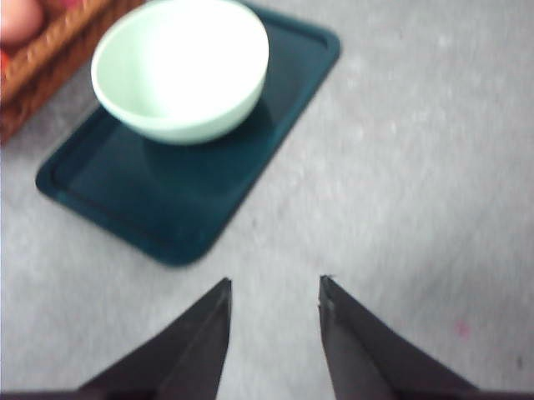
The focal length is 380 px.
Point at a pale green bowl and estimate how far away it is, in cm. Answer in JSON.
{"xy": [178, 67], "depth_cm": 33.3}
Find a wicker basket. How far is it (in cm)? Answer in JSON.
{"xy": [39, 67], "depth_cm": 29.7}
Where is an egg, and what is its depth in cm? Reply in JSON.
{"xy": [22, 17], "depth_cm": 35.2}
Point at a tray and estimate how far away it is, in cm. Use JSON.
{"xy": [168, 199], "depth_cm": 29.5}
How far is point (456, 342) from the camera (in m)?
0.24
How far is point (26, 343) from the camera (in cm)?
25.6
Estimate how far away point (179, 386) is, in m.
0.07
